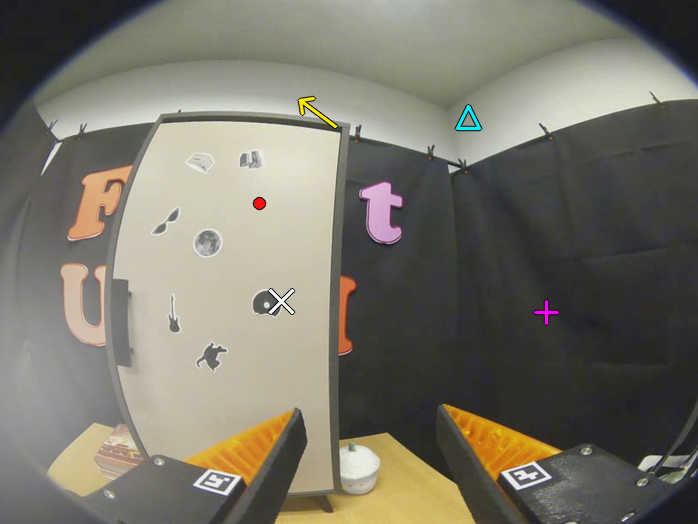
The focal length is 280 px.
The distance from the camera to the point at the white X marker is 43.3 centimetres.
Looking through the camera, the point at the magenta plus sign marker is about 79.4 centimetres away.
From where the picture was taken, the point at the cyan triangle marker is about 194.4 centimetres away.
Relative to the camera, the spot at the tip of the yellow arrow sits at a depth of 161.6 centimetres.
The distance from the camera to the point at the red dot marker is 44.4 centimetres.
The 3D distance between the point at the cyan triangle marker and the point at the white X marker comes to 240.5 centimetres.
